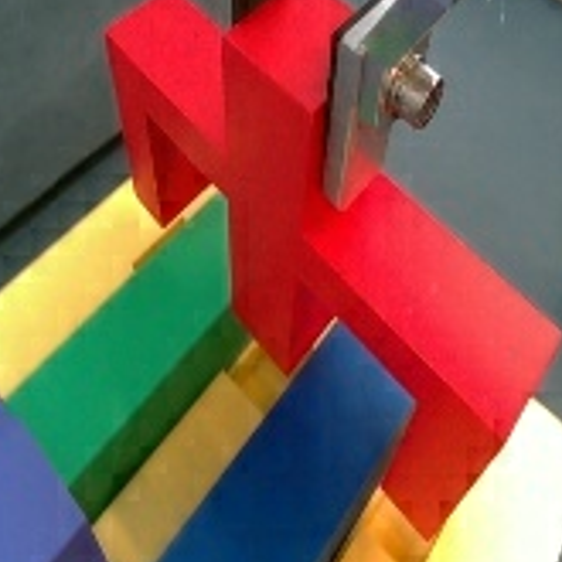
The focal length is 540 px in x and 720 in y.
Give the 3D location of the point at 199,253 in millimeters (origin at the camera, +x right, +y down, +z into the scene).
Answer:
(-35, -9, 225)

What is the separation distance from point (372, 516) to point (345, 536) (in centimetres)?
2.5

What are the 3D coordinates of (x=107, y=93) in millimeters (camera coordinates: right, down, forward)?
(-120, -97, 359)

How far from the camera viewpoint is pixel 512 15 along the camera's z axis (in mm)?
464

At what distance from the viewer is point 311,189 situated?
0.441 feet

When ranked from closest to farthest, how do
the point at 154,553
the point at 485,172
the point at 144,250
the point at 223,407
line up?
the point at 154,553
the point at 223,407
the point at 144,250
the point at 485,172

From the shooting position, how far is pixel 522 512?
20.6 cm

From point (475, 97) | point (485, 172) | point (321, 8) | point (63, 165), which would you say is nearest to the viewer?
point (321, 8)

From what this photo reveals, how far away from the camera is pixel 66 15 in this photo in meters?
0.341

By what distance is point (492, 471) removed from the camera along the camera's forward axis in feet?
0.700

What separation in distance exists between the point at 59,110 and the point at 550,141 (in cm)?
34.4

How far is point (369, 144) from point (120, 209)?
0.579 ft

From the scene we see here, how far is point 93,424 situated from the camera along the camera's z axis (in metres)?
0.188

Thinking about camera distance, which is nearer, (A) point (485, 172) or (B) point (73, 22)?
(B) point (73, 22)

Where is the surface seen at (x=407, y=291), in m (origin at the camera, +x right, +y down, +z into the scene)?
(0.032, 0.002, 0.138)

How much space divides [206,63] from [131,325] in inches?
3.26

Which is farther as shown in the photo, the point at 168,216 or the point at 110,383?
the point at 168,216

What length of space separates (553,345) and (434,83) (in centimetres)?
6.2

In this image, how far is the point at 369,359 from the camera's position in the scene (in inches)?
8.01

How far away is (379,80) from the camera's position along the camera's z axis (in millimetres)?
104

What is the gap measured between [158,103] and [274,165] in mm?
55

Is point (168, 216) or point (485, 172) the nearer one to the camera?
point (168, 216)

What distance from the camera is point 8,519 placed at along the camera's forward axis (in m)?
0.125
